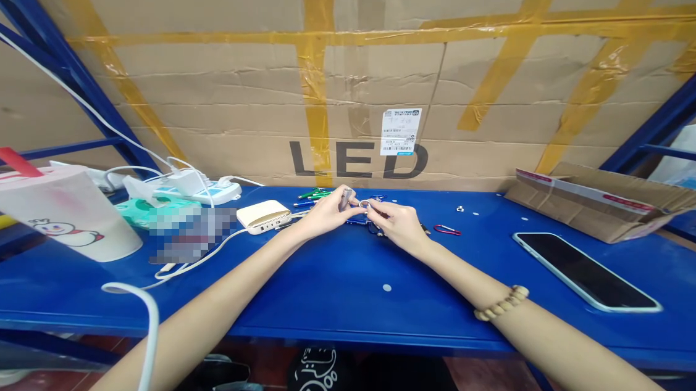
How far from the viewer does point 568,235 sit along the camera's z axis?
36.6 centimetres

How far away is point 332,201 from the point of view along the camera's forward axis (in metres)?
0.28

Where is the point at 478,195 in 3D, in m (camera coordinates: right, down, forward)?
(0.337, -0.002, 0.505)

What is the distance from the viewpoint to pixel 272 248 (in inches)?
9.37

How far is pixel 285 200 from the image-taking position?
2.001 ft

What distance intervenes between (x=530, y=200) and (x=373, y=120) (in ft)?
1.37

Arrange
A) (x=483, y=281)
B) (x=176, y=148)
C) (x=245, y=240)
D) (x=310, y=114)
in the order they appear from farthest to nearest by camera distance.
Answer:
(x=176, y=148) → (x=310, y=114) → (x=245, y=240) → (x=483, y=281)

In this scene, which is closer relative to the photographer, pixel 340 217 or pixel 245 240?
pixel 340 217

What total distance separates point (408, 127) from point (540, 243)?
413 millimetres

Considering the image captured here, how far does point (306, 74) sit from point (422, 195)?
426 mm

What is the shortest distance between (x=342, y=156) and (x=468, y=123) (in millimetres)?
280

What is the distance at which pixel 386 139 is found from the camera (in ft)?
1.42

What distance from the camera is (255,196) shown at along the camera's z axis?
0.56 meters

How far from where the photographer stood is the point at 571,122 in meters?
0.39

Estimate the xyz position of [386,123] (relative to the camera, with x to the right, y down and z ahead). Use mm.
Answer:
(82, -202, 406)

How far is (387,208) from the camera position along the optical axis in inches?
11.62

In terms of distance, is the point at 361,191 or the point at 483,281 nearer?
the point at 483,281

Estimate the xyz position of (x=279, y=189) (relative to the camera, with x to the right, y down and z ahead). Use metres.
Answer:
(-0.207, -0.024, 0.583)

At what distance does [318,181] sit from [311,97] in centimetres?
25.8

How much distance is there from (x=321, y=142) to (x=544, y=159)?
0.53 m

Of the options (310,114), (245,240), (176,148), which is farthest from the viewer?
(176,148)

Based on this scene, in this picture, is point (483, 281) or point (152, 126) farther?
point (152, 126)

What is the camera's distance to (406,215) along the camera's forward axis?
27.8 cm
